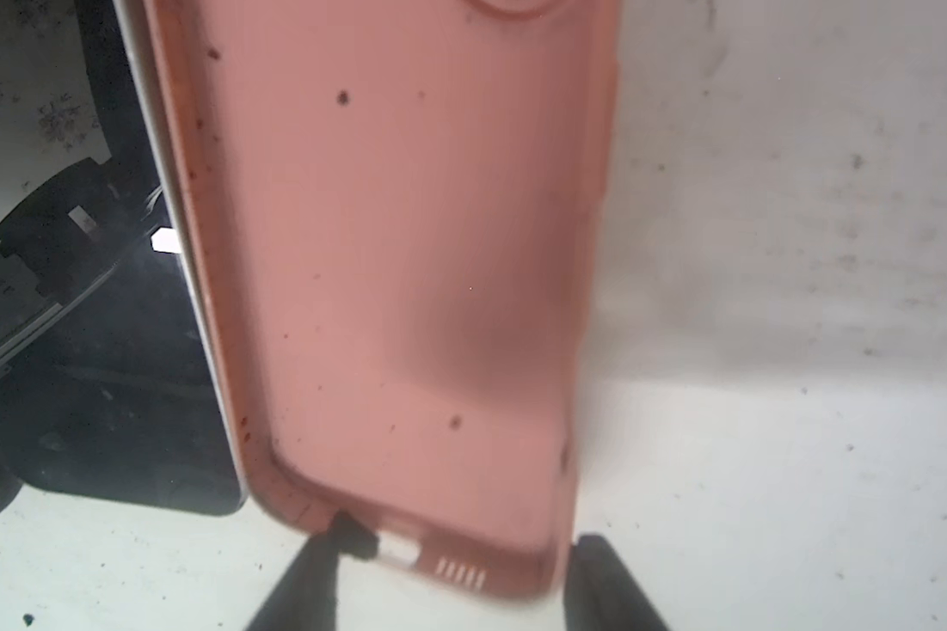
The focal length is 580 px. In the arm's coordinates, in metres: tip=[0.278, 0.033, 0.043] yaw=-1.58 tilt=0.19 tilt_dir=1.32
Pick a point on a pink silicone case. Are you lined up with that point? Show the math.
Pink silicone case: at (394, 104)
Going straight down, the gripper lands at: (468, 428)
Gap right in the image: about -0.015 m
Gap up in the image: about 0.063 m
Image right, in the arm's axes = (cos(yaw), sin(yaw)) = (cos(-1.58), sin(-1.58)) = (-0.009, -1.000)
Image up, in the arm's axes = (-sin(yaw), cos(yaw)) = (1.000, -0.009)
Move = gap right * image right + gap up * image up = -0.015 * (-0.009, -1.000) + 0.063 * (1.000, -0.009) = (0.063, 0.014) m
Goal = tip + move = (0.278, 0.033) + (0.063, 0.014) = (0.341, 0.047) m
Length of the move = sqrt(0.063^2 + 0.014^2) = 0.065 m
Lined up (within 0.02 m)? 0.065 >= 0.02, so no
